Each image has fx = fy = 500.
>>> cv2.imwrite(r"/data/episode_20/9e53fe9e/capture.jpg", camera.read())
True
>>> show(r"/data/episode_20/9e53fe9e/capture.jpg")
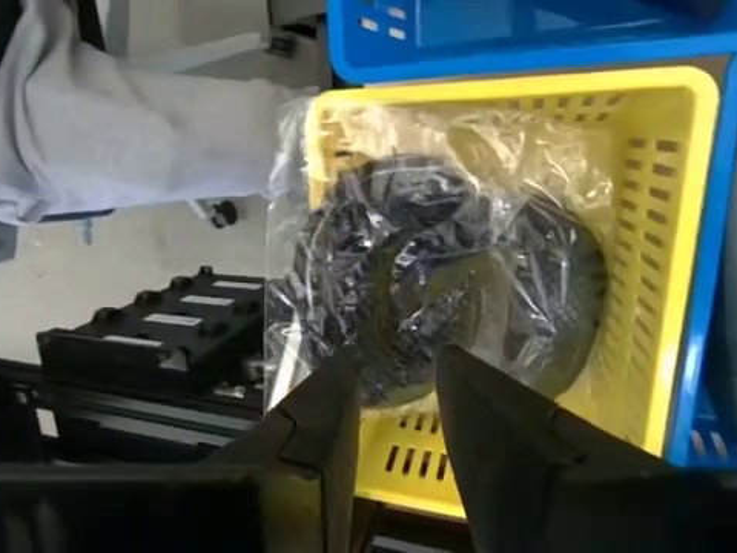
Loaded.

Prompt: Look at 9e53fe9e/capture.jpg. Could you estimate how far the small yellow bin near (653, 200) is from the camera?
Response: Around 15.3 cm.

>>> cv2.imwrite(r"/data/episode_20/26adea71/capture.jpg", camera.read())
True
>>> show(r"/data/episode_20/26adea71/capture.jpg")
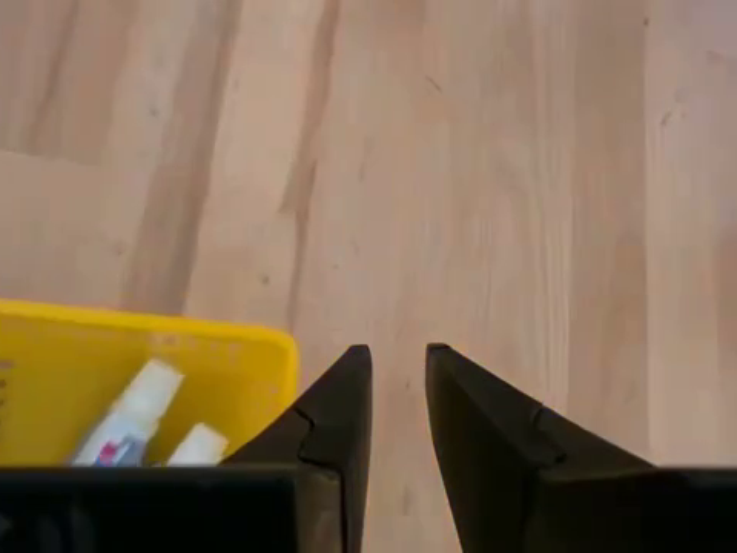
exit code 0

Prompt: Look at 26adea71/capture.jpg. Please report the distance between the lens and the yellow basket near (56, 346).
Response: Approximately 17.2 cm.

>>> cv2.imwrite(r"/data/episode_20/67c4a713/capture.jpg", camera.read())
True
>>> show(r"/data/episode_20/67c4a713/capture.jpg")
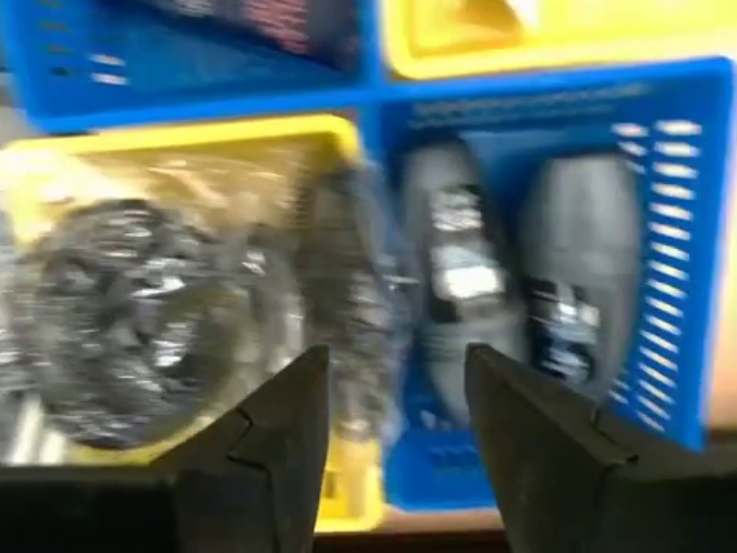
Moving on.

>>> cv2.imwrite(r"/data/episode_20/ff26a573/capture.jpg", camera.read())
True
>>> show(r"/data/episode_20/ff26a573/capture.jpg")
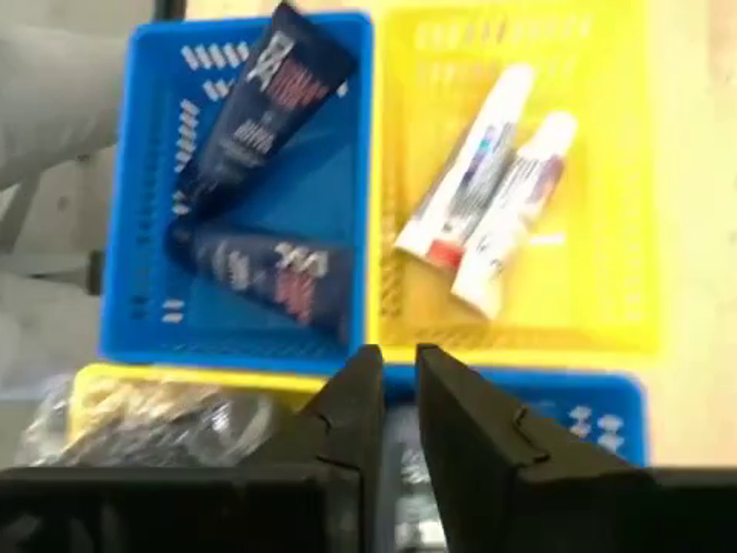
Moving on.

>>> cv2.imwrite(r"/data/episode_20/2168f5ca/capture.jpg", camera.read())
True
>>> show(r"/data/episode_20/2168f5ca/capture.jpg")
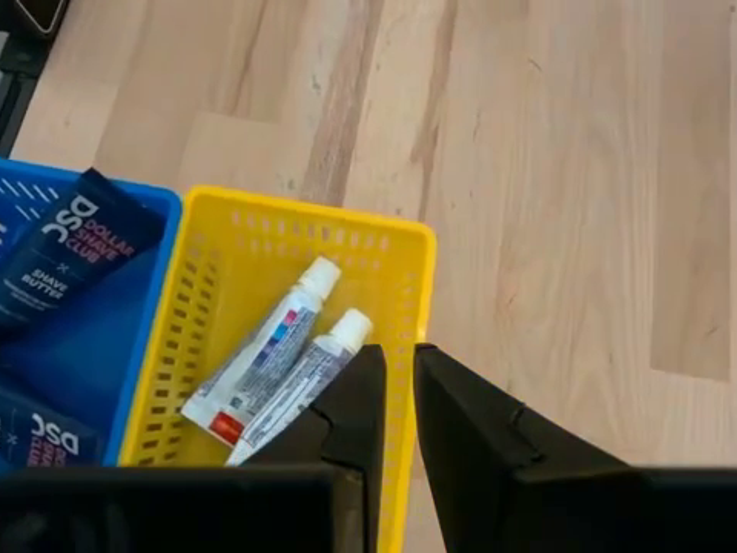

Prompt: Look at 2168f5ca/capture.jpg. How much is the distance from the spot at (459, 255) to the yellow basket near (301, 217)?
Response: Looks like 10.3 cm.

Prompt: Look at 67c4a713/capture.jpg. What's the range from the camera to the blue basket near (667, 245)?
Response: The depth is 18.1 cm.

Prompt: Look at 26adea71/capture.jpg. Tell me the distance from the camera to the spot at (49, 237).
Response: Close to 19.9 cm.

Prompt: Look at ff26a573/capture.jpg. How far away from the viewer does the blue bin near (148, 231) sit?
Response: Somewhere near 23.0 cm.

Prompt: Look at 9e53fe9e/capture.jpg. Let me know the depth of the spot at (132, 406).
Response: 28.1 cm, roughly.

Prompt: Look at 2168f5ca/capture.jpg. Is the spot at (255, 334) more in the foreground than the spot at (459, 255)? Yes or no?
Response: yes

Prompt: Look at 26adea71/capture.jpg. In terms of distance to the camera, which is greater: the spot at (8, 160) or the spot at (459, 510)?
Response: The spot at (8, 160) sits farther back.

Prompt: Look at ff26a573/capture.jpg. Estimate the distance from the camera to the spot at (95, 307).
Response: Depth: 59.9 cm.

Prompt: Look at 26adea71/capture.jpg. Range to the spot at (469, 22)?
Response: Somewhere near 27.6 cm.

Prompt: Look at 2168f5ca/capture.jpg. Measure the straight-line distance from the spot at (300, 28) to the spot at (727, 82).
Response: roughly 28.1 cm

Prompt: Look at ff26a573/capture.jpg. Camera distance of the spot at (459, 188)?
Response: Depth: 23.7 cm.

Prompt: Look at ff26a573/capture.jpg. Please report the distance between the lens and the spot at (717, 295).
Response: Estimated at 23.9 cm.

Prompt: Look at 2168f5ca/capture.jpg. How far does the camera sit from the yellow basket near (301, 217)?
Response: That's 22.1 cm.

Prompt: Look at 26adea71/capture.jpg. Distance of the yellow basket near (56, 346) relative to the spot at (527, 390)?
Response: Approximately 20.4 cm.

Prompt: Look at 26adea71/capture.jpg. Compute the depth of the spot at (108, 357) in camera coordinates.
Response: Close to 18.2 cm.

